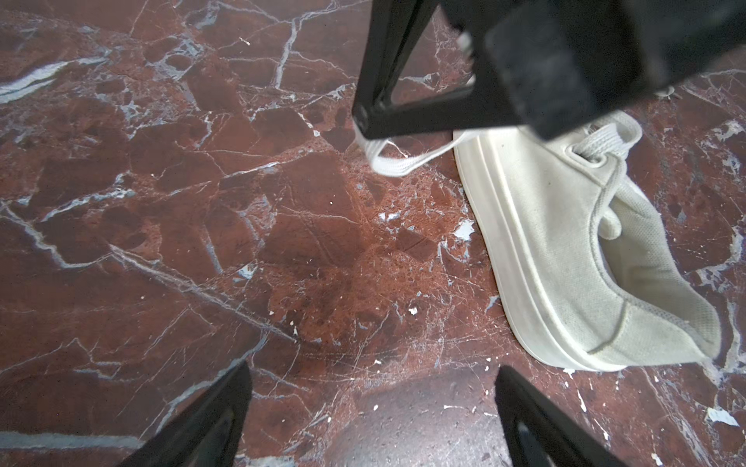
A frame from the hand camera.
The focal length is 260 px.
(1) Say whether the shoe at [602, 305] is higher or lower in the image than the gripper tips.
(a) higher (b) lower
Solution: a
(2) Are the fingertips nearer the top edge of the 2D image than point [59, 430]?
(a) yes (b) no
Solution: a
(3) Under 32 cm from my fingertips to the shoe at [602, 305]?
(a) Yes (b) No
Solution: a
